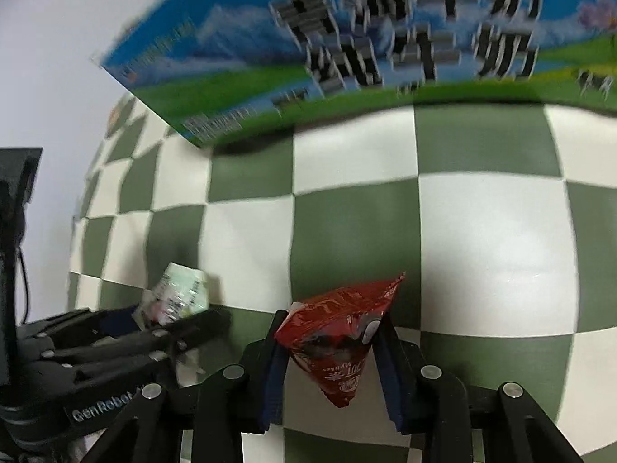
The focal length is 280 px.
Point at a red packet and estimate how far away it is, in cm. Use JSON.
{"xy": [329, 331], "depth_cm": 8.9}
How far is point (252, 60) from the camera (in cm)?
12.3
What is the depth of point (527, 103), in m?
0.130
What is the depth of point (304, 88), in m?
0.147
